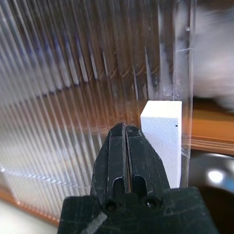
For this image, determine the depth of the spot at (113,205). 6.4 centimetres
For this image, determine the depth of the spot at (124,167). 7.7 centimetres
For this image, determine the depth of the spot at (119,175). 7.3 centimetres
For this image, determine the depth of the spot at (84,174). 22.0 centimetres
